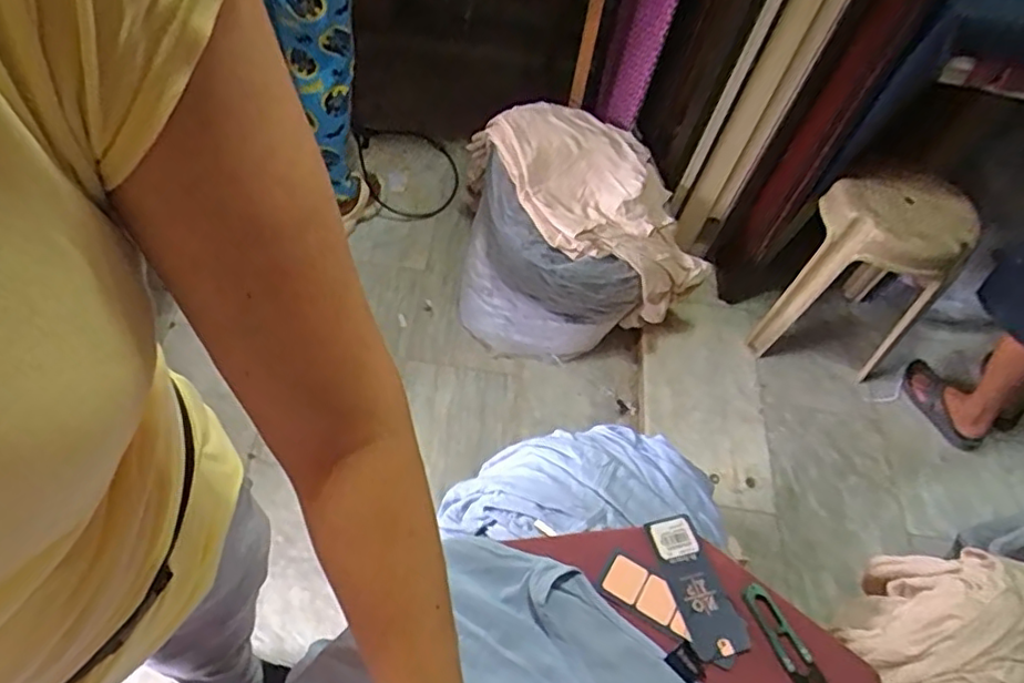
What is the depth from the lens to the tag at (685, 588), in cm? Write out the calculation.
Opposite edges: (612, 553), (748, 650)
Real size across the line of sight ≈ 14.0 cm
Size in the image = sqrt((748 - 612)^2 + (650 - 553)^2) = 167 px
Focal length ≈ 650 px
Distance from the camera = focal length * real size / size in the image = 650 * 14.0 / 167 = 54.5 cm
